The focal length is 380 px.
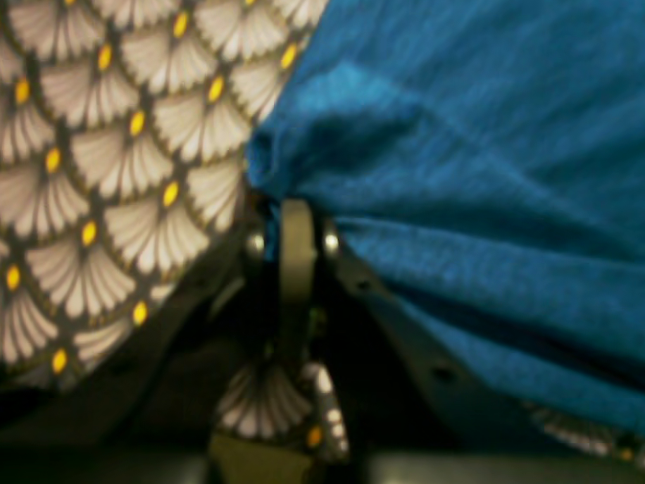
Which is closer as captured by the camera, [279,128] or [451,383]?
[451,383]

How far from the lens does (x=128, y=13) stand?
128mm

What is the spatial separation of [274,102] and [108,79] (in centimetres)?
5.7

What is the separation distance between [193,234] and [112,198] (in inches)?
1.14

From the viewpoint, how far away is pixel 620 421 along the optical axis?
0.12 m

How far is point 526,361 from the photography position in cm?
11.9

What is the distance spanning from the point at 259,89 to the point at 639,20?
0.13 meters

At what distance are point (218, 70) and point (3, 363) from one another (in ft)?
0.38

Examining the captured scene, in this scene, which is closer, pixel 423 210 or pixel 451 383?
pixel 451 383

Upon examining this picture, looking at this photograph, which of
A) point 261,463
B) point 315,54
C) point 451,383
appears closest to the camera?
point 451,383

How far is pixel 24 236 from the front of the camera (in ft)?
0.36

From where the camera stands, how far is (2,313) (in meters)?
0.10

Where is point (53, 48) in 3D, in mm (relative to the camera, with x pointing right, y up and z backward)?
(-92, 66, -122)

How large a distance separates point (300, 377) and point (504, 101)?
0.11m

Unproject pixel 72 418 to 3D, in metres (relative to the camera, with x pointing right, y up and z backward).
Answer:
(-0.035, -0.025, -0.049)

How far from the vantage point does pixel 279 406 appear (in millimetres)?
114

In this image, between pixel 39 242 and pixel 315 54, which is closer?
pixel 39 242

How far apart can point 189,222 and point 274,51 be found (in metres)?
0.07

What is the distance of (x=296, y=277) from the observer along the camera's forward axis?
0.10m

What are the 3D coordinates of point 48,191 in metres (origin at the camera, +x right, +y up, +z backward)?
(-0.088, 0.016, -0.114)

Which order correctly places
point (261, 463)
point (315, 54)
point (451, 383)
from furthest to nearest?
point (315, 54), point (261, 463), point (451, 383)

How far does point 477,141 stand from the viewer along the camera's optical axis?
131mm

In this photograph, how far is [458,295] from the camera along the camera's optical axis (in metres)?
0.12
